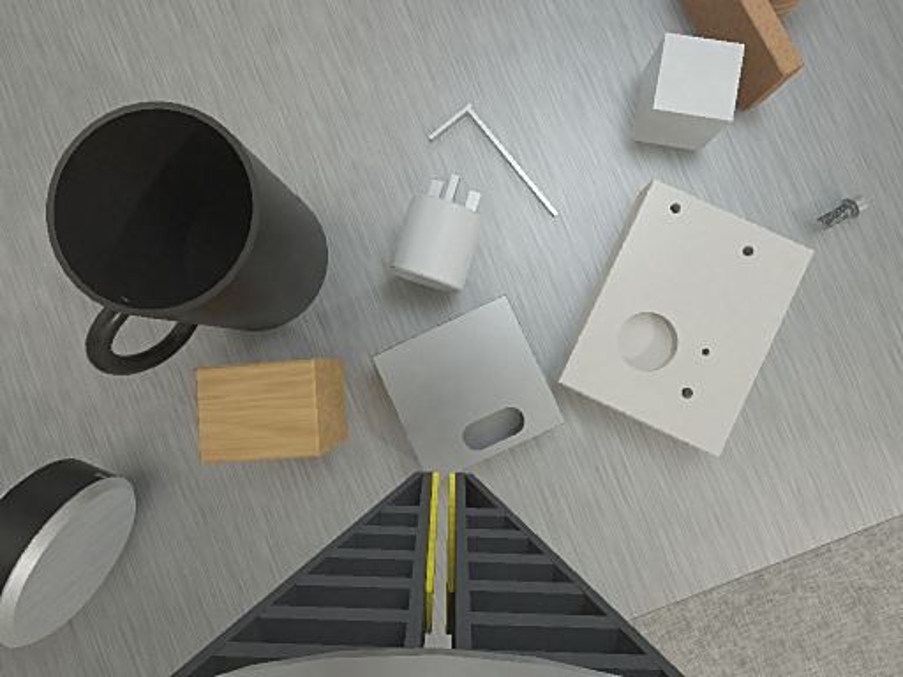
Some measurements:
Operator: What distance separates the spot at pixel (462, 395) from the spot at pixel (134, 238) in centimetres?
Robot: 18.3 cm
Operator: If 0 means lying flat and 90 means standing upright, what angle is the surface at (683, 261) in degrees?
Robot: 0°
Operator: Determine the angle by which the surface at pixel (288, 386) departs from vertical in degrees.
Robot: 90°
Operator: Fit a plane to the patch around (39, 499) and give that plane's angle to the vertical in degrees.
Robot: 38°
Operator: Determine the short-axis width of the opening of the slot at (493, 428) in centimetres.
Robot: 1.5 cm
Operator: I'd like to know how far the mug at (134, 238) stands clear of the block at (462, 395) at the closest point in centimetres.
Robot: 5.2 cm
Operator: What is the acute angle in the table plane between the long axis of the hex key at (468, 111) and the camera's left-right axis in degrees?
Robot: 51°
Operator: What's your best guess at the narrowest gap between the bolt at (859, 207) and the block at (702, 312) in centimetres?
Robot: 2.2 cm
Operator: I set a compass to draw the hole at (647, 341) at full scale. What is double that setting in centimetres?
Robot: 3.2 cm
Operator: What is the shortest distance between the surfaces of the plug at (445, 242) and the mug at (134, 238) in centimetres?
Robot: 4.0 cm
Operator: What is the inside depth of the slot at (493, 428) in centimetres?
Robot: 2.3 cm
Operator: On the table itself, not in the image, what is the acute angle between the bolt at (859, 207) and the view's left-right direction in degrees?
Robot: 29°
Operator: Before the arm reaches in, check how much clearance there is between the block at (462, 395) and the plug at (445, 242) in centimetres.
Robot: 1.3 cm
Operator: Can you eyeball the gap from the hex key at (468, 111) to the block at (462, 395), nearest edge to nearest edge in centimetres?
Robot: 5.6 cm
